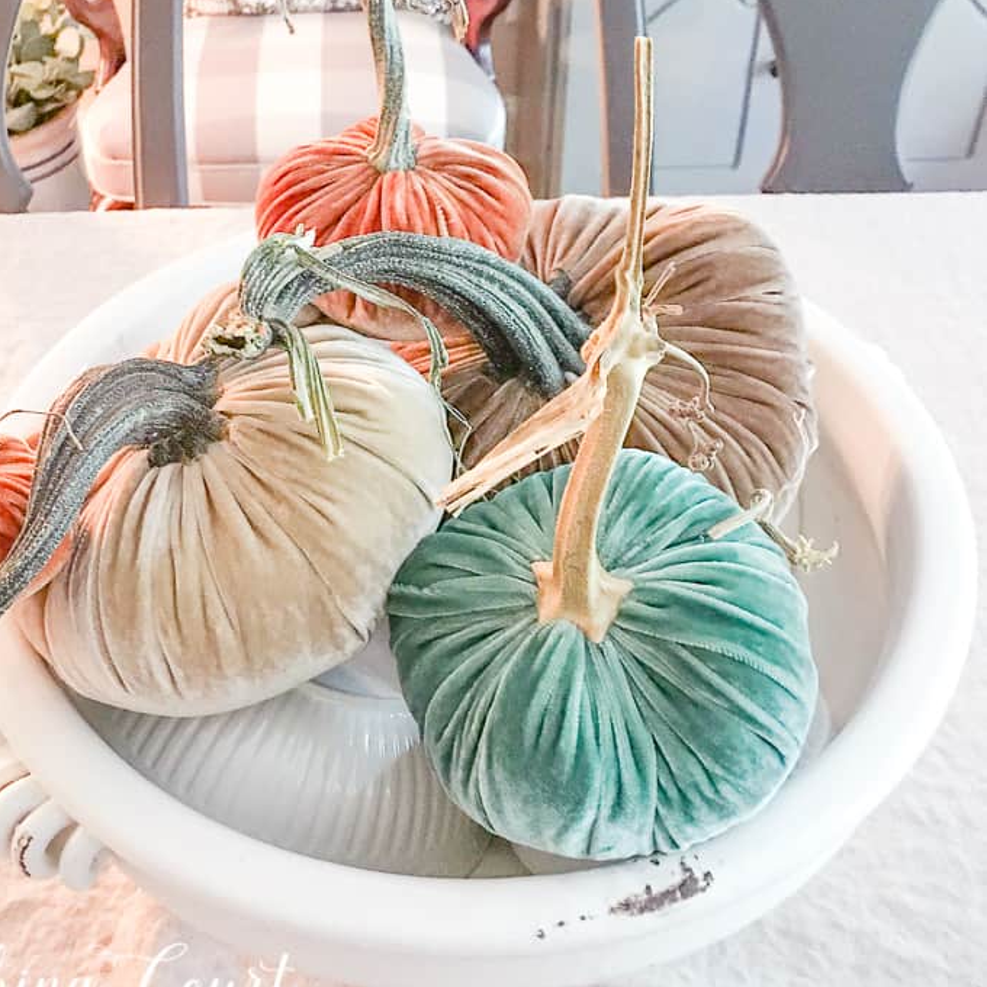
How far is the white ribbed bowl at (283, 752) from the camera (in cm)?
28.3
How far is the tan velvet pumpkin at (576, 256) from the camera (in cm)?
31.4
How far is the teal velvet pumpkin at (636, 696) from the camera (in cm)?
24.0
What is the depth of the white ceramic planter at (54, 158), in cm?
143.8
